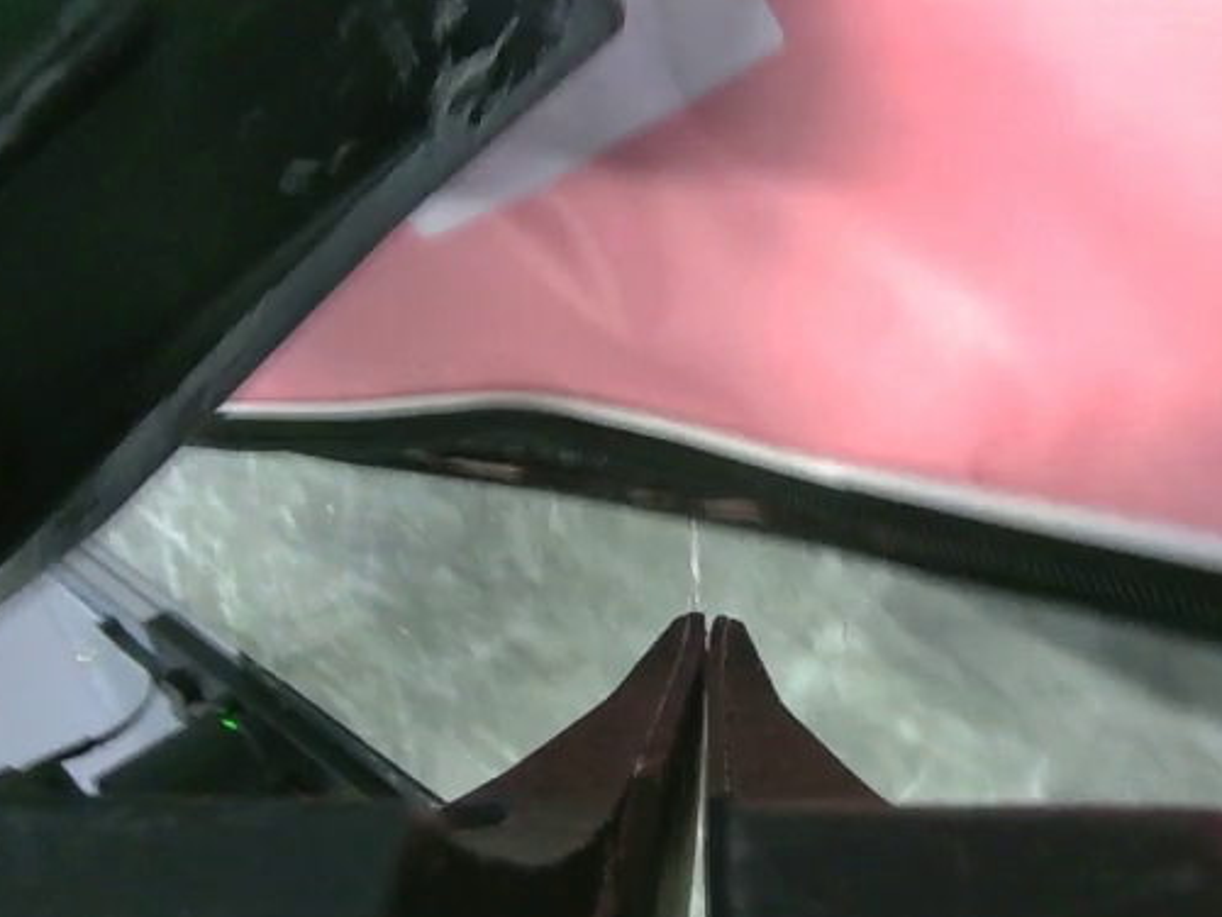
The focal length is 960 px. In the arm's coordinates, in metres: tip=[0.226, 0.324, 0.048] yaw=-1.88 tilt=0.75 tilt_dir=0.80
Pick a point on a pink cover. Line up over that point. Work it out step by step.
Pink cover: pixel (1106, 225)
Where the gripper would land: (826, 552)
Offset right in the image ≈ 0.037 m
Offset up in the image ≈ 0.063 m
Image right, in the arm's axes = (cos(yaw), sin(yaw)) = (cos(-1.88), sin(-1.88)) = (-0.304, -0.953)
Image up, in the arm's axes = (-sin(yaw), cos(yaw)) = (0.953, -0.304)
Move = offset right × image right + offset up × image up = 0.037 × (-0.304, -0.953) + 0.063 × (0.953, -0.304) = (0.049, -0.054) m
New position = tip + move = (0.226, 0.324) + (0.049, -0.054) = (0.275, 0.270) m
Distance to move = √(0.049² + (-0.054)²) = 0.073 m
Lined up to begin with (within 0.02 m)? 0.073 ≥ 0.02, so no
